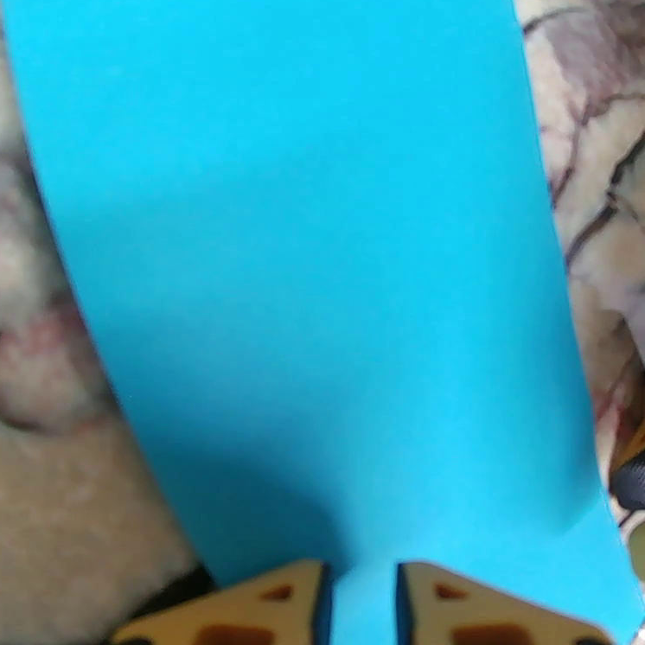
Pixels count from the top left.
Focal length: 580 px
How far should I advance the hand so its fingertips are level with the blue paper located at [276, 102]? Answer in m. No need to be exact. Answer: 0.03 metres.
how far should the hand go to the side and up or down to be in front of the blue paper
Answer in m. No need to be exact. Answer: 0.01 metres to the left, 0.07 metres up.
